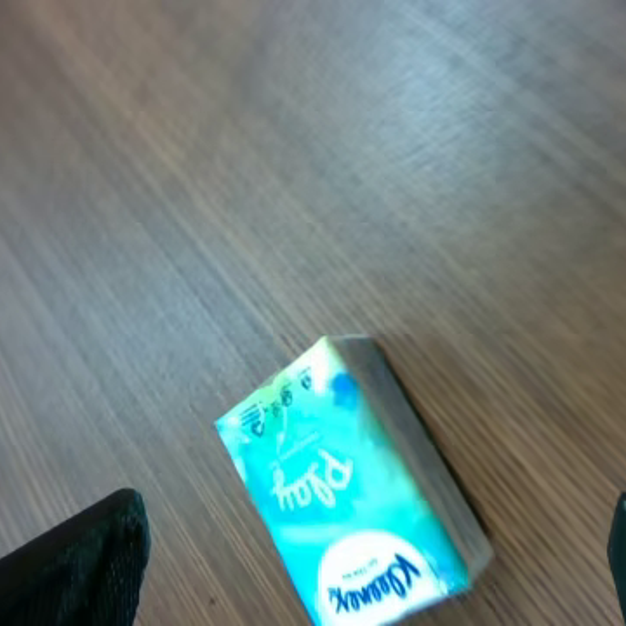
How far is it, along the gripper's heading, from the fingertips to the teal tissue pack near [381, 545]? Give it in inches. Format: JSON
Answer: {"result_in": 1.3}
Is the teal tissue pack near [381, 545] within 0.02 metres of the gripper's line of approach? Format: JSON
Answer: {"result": false}
